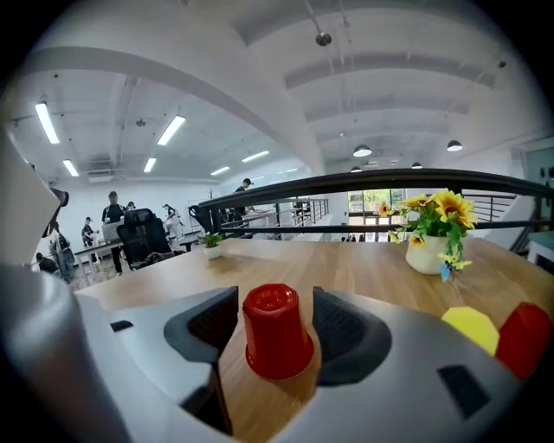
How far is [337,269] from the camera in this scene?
0.890 feet

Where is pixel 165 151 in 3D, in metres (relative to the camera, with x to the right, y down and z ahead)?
(-3.905, -2.616, 3.444)

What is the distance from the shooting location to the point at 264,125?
1.69 m

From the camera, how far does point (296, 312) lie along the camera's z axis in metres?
0.09

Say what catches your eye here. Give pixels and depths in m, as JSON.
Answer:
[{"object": "red cup", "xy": [275, 333], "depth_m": 0.081}]

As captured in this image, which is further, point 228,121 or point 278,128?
point 228,121

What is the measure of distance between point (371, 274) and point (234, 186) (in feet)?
20.46

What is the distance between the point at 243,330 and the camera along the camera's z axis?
142 millimetres

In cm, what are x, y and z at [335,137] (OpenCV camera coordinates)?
(224.5, -335.3, 414.9)

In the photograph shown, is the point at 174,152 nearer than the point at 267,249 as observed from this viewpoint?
No

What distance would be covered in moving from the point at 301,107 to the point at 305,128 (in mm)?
645

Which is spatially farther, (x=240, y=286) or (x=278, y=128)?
(x=278, y=128)

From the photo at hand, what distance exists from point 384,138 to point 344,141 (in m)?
1.65

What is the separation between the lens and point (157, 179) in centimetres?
406.9

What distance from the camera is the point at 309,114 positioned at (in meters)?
3.12

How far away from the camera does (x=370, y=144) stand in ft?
13.71

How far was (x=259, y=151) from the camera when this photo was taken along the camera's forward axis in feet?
16.36

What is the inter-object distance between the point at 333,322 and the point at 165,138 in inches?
149.48
